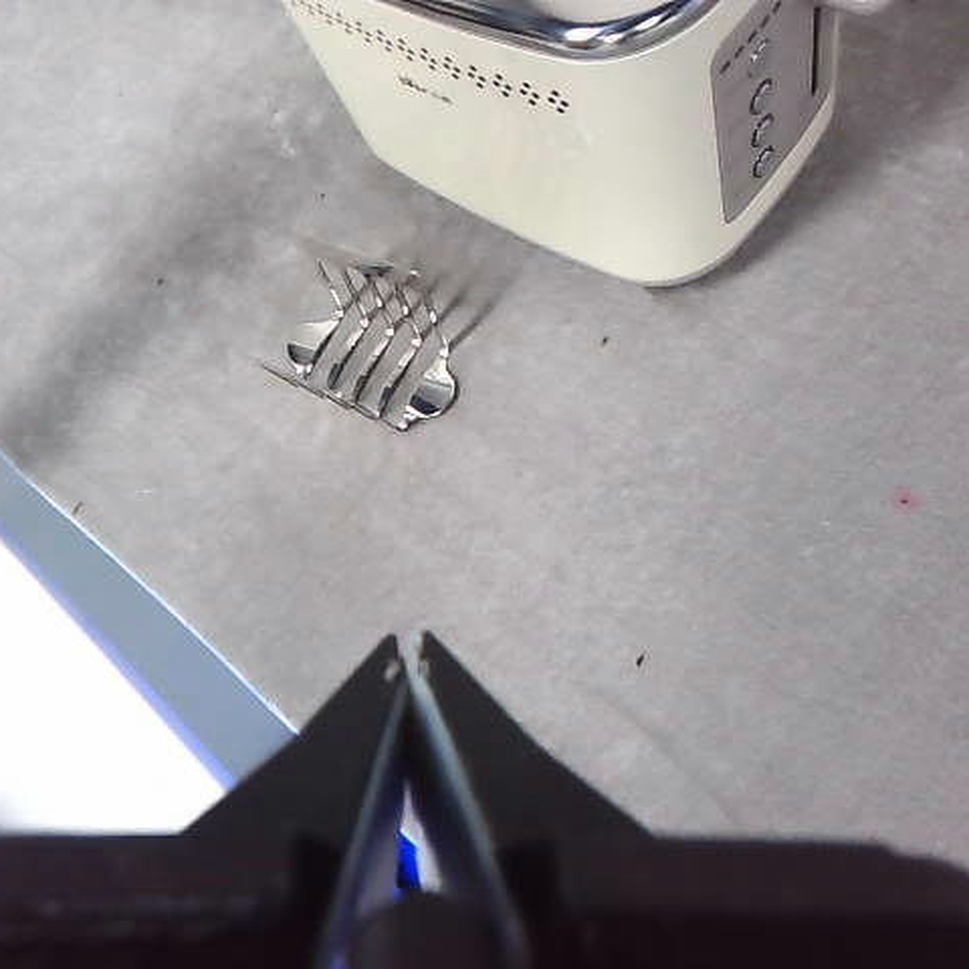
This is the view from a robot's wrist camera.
(1) Determine if the end effector, advanced 200mm along its pointing direction, would still be short of the grey button at pixel (764, 91).
Solution: yes
(2) Move the jaws to point at the toaster at pixel (624, 132): how far each way? Answer in a sentence.
Solution: The offset is 82mm to the right and 70mm up.
(3) Determine the left-right offset of the grey button at pixel (764, 91) from the fingertips. Tell me briefly.
Solution: Just about 140mm to the right.
(4) Which way, up or down in its own camera frame, should the end effector shift to point directly at the grey button at pixel (764, 91)? Tell me briefly.
Solution: Up, toward the grey button at pixel (764, 91).
(5) If we only count the gripper's forward direction, how far is the toaster at pixel (624, 132) from the fingertips? Tell me briefly.
Solution: 269mm ahead.
